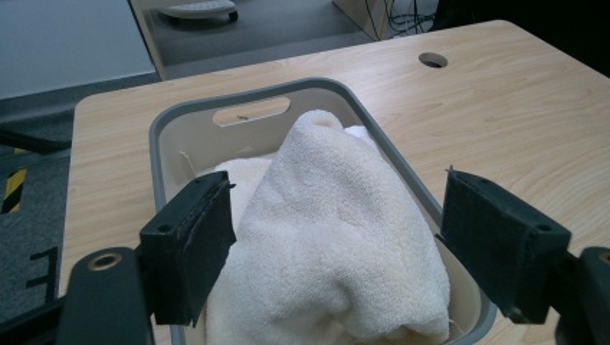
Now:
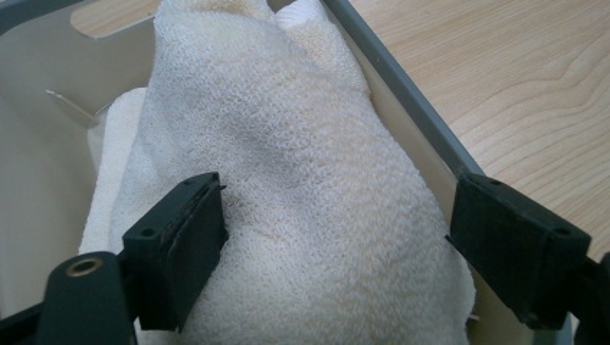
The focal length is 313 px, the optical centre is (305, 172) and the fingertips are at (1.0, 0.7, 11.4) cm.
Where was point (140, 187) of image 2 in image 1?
[269, 206]
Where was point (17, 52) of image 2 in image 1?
[178, 128]
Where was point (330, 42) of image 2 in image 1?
[374, 147]
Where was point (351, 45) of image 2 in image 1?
[381, 151]
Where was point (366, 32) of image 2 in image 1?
[390, 146]
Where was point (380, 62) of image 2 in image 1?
[397, 161]
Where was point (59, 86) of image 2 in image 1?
[188, 151]
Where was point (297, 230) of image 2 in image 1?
[369, 221]
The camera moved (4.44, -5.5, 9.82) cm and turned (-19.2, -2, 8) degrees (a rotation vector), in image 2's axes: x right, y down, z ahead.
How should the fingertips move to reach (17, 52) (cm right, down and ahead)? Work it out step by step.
Same point in image 1: (178, 128)
Lens distortion: small
Corrected for the turn = (178, 128) rotated by (19.2, 2, -8) degrees = (166, 33)
Parallax in x = 166 − 17 = 149 px
Pixels from centre = 166 − 305 = -139 px
Depth = (focal length × move right − pixels from centre × move ahead) ÷ parallax = (313 × 4.44 − (-139) × 9.82) ÷ 149 = (1389.72 − (-1364.98)) ÷ 149 = 2754.7 ÷ 149 = 18.5 cm
Right of the camera = (x − centre x) × depth ÷ focal length = (17 − 305) × 18.5 ÷ 313 = -17.0 cm
Down from the camera = (y − centre y) × depth ÷ focal length = (52 − 172) × 18.5 ÷ 313 = -7.1 cm
From the fingertips = (right, down, depth) − fingertips = (-17.0, -7.1, 18.5) − (1.0, 0.7, 11.4) = (-18.0, -7.8, 7.1) cm
Would closing now pinch that exact spot? no
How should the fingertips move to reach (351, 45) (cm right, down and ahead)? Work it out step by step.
Same point in image 1: (381, 151)
Lens distortion: small
Corrected for the turn = (381, 151) rotated by (19.2, 2, -8) degrees = (388, 26)
Parallax in x = 388 − 351 = 37 px
Pixels from centre = 388 − 305 = 83 px
Depth = (focal length × move right − pixels from centre × move ahead) ÷ parallax = (313 × 4.44 − 83 × 9.82) ÷ 37 = (1389.72 − 815.06) ÷ 37 = 574.66 ÷ 37 = 15.5 cm
Right of the camera = (x − centre x) × depth ÷ focal length = (351 − 305) × 15.5 ÷ 313 = 2.3 cm
Down from the camera = (y − centre y) × depth ÷ focal length = (45 − 172) × 15.5 ÷ 313 = -6.3 cm
From the fingertips = (right, down, depth) − fingertips = (2.3, -6.3, 15.5) − (1.0, 0.7, 11.4) = (1.3, -7.0, 4.1) cm
Would closing now pinch that exact spot? no
